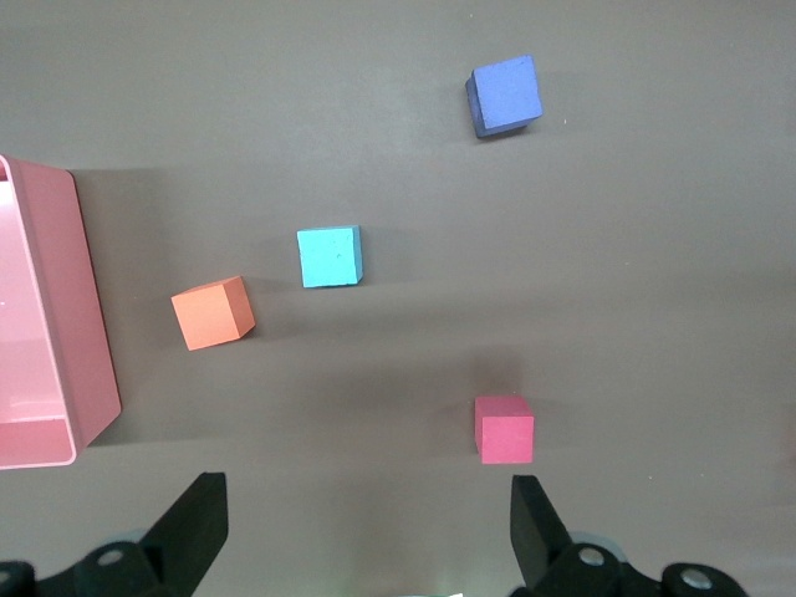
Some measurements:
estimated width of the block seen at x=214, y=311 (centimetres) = 8
